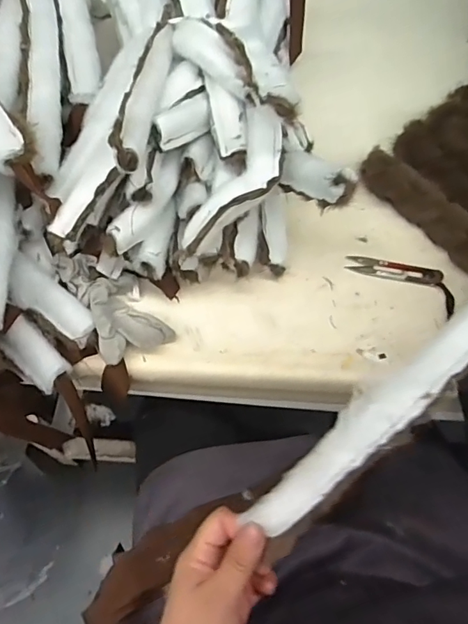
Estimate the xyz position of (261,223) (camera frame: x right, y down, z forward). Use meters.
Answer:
(0.030, -0.096, 0.525)

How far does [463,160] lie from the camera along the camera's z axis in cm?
54.7

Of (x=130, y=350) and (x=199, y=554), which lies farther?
(x=130, y=350)

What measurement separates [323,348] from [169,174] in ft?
0.76

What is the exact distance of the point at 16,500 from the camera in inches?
39.43

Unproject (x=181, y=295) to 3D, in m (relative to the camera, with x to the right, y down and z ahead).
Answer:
(-0.057, -0.019, 0.527)

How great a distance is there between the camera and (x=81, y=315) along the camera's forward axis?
48.1 centimetres

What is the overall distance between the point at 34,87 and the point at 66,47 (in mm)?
88

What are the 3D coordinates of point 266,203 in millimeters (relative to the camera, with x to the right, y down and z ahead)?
(35, -118, 525)

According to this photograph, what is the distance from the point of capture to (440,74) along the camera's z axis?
70.4cm

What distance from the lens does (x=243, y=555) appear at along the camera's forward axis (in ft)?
1.09

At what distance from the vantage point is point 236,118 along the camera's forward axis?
18.98 inches

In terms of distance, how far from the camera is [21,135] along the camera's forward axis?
0.42m

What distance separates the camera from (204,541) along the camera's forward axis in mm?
354

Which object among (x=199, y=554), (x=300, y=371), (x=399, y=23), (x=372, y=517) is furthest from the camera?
(x=399, y=23)

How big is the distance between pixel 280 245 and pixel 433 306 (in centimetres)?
17.2

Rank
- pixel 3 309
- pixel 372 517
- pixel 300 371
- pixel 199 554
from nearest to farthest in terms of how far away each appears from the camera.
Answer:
pixel 199 554 < pixel 3 309 < pixel 300 371 < pixel 372 517

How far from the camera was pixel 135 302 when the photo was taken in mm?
521

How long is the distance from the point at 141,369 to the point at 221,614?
0.776 feet

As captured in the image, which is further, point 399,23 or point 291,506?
point 399,23

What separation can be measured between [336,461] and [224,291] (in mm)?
232

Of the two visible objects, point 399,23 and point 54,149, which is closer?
point 54,149

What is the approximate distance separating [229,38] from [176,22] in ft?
0.28
